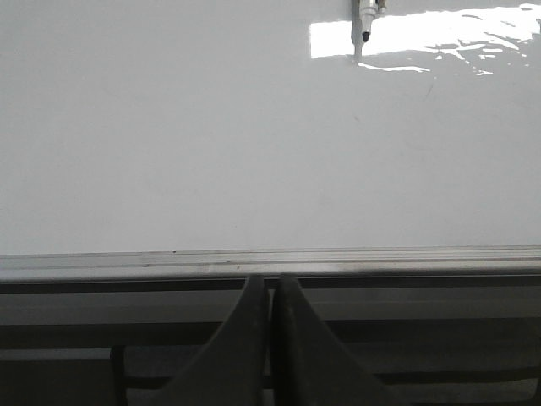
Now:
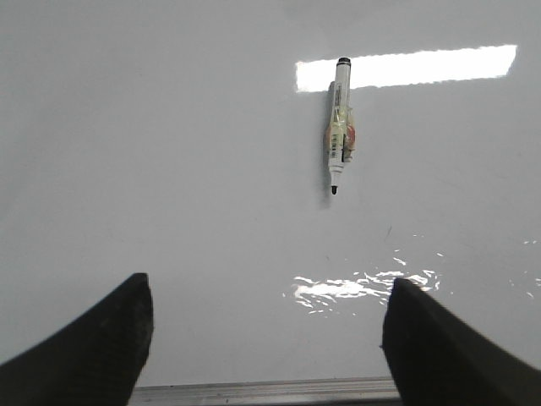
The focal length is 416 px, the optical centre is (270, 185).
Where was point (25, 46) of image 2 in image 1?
out of view
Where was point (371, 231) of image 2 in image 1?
[408, 90]
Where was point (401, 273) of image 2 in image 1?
[443, 138]
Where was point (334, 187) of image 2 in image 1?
[366, 34]
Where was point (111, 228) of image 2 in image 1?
[106, 83]
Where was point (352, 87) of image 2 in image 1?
out of view
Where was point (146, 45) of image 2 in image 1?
out of view
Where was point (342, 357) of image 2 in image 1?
[372, 225]
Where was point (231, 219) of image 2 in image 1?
[244, 75]
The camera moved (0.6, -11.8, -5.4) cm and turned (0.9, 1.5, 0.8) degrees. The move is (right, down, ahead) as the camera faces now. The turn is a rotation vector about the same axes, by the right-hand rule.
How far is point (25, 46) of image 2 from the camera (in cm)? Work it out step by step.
Match in image 1: out of view, so can't triangulate
Estimated depth ≈ 44.5 cm
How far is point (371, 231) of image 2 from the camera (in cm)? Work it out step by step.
Match in image 1: (408, 90)
Lens distortion: small
Corrected for the turn = (408, 90) rotated by (-0.9, -1.5, -0.8) degrees = (394, 96)
Shift in y = 96 - 231 = -135 px
Pixels from centre = 96 - 185 = -89 px
Depth = (focal length * move down - pixels from centre * move ahead) / shift = (416 * (-11.8) - (-89) * (-5.4)) / (-135) = (-4908.8 - 480.6) / (-135) = -5389.4 / (-135) = 39.9 cm
